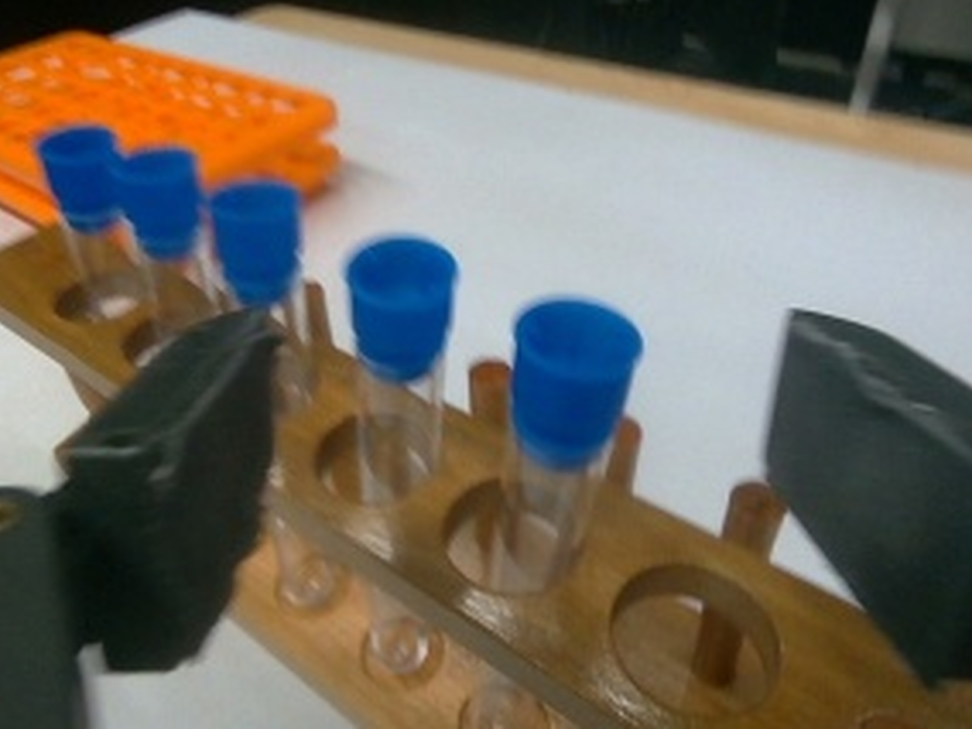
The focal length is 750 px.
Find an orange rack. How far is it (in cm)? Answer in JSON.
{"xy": [73, 80], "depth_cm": 41.7}
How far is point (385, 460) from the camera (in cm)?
12.5
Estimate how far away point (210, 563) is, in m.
0.072
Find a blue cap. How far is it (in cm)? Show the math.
Pixel: (402, 268)
Edges: (402, 237), (402, 381)
Size in pixels = 381 - 237 = 144 px
Physical size ≈ 2.2 cm
Distance = focal length × physical size / size in pixels = 750 × 2.2 / 144 = 11.5 cm
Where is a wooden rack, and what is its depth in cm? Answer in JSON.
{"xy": [590, 641], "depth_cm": 10.4}
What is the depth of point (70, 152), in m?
0.159
